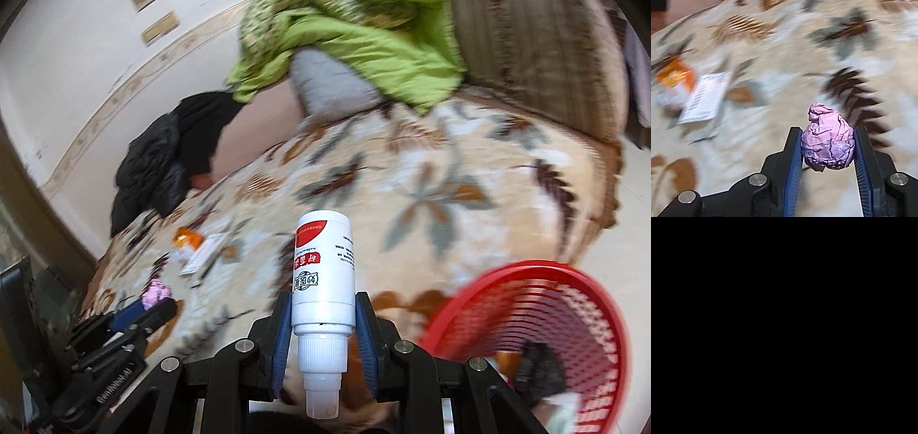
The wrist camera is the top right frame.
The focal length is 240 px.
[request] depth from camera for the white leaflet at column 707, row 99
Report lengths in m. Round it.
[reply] 0.30 metres
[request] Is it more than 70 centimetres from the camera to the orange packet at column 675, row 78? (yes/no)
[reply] no
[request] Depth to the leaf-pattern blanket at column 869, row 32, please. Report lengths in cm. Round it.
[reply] 37 centimetres
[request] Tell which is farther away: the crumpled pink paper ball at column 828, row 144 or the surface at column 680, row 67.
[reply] the surface at column 680, row 67
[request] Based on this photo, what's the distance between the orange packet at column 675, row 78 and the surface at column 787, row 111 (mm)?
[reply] 156 millimetres
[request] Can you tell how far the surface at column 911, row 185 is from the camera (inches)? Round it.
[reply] 3 inches
